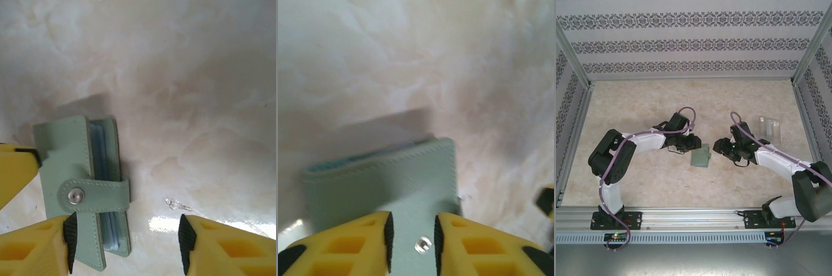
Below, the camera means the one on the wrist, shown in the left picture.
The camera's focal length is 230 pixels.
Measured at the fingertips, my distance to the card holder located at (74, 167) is 72 mm.
